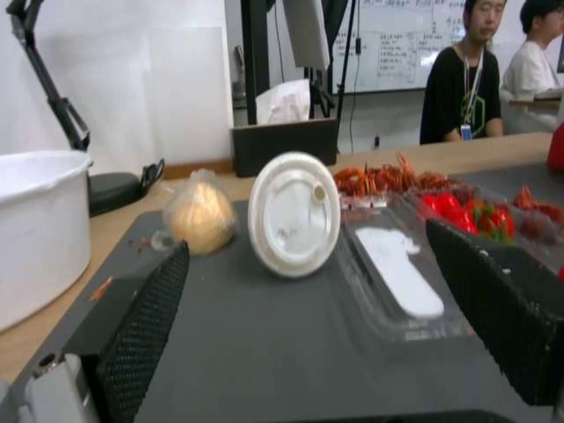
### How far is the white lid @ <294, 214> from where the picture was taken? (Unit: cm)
~25.9cm

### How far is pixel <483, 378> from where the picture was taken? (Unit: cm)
~17.5cm

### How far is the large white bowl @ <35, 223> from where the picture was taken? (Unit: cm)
~24.4cm

